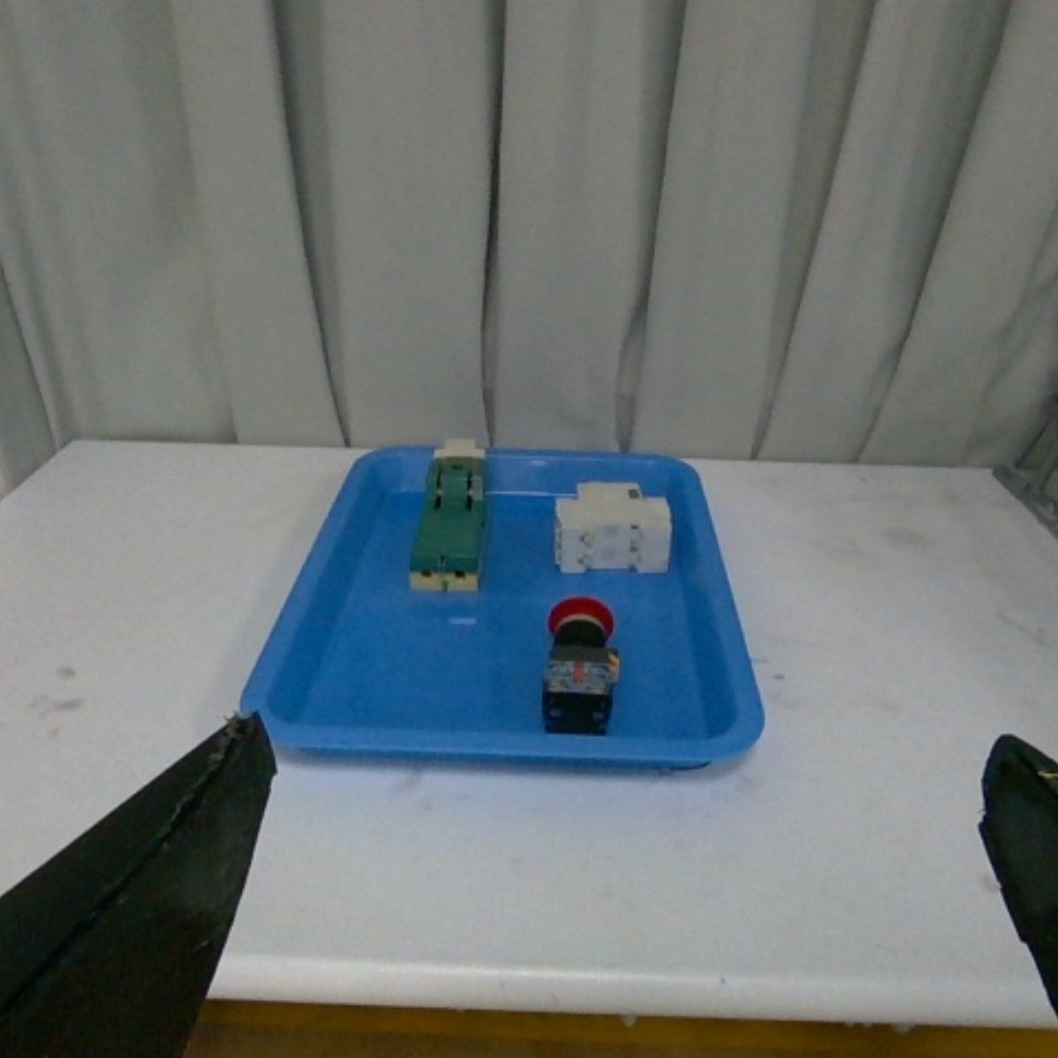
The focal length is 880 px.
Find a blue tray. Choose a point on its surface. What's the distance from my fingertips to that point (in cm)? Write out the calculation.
Where the fingertips would meet: at (609, 727), depth ≈ 10.2 cm
Blue tray: at (373, 666), depth ≈ 51.5 cm
Forward = object depth − fingertip depth = 51.5 − 10.2 = 41.3 cm
Right of the fingertips ≈ -10.2 cm
Down from the fingertips ≈ 5.2 cm
Straight-line distance = √(forward² + right² + down²) = √(41.3² + (-10.2)² + 5.2²) = 42.9 cm
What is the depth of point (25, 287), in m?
0.687
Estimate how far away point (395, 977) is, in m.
0.355
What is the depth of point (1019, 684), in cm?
51.3
